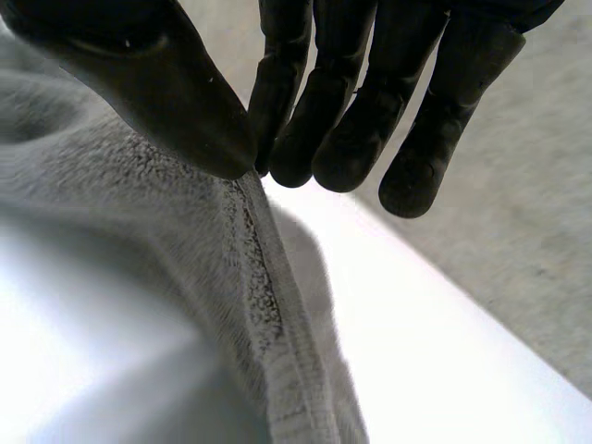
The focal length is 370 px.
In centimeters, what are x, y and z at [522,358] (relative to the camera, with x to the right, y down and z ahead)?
(36.1, 22.0, 56.8)

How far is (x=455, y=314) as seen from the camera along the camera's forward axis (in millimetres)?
575

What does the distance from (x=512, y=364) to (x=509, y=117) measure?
1.241 feet

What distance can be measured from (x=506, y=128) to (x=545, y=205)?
134 millimetres

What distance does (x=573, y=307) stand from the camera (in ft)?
1.83

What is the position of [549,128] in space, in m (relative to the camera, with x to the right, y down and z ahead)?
(0.382, -0.135, 0.535)

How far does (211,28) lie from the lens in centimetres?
82.3

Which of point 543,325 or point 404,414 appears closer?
point 404,414

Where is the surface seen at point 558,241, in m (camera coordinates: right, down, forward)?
(0.408, 0.035, 0.555)

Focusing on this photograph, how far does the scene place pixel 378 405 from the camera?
1.320 ft

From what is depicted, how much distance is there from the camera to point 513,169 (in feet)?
1.87

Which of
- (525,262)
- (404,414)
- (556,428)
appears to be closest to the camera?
(404,414)

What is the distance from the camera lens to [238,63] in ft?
2.63

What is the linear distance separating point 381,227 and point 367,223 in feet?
0.12

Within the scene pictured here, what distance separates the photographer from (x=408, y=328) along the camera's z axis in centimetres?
50.6

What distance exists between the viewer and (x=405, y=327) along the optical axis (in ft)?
1.66

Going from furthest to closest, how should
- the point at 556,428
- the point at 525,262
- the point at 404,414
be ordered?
1. the point at 525,262
2. the point at 556,428
3. the point at 404,414

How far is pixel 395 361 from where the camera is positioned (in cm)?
45.6

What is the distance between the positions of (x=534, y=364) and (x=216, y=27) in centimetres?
89.7

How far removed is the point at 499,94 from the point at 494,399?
443 mm

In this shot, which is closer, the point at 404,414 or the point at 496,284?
the point at 404,414

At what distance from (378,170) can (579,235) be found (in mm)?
325

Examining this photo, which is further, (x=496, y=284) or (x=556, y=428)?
(x=496, y=284)
